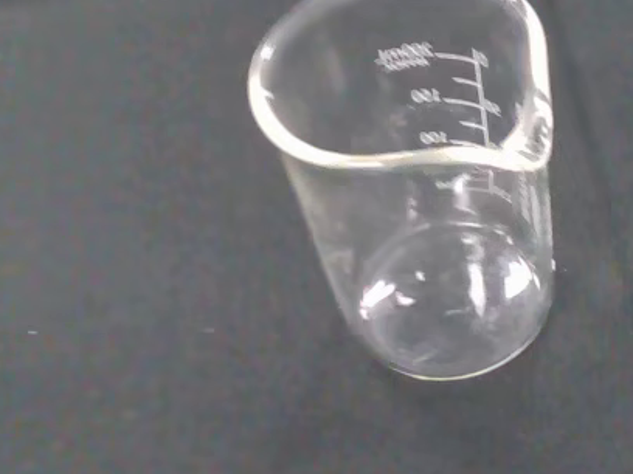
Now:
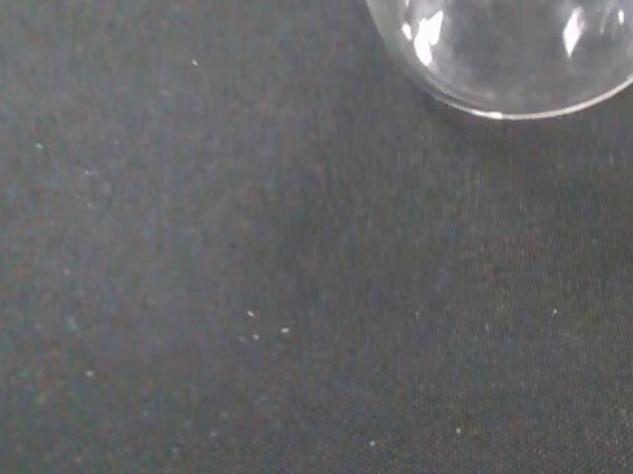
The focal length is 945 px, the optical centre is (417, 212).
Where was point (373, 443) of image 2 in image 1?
out of view
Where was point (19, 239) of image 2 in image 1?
[80, 463]
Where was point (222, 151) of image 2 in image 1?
[230, 398]
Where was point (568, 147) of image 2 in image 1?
[471, 402]
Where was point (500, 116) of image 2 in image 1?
[427, 378]
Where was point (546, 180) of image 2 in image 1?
[456, 425]
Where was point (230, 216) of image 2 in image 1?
[235, 448]
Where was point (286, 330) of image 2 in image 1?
out of view
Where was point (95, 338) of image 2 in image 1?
out of view
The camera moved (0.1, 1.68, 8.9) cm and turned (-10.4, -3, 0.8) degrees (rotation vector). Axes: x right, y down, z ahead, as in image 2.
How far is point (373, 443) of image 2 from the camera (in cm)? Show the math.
Match in image 1: out of view, so can't triangulate
Depth by eye: about 16.1 cm
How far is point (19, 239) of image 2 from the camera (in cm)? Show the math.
Match in image 1: (80, 463)
Lens distortion: small
Corrected for the turn = (80, 463) rotated by (10.4, 3, -0.8) degrees = (146, 287)
Shift in x = 146 - 19 = 127 px
Pixels from centre = 146 - 417 = -271 px
Depth = (focal length * move right - pixels from centre * move ahead) / shift = (945 * 0.1 - (-271) * 8.9) / 127 = (94.5 - (-2411.9)) / 127 = 2506.4 / 127 = 19.7 cm
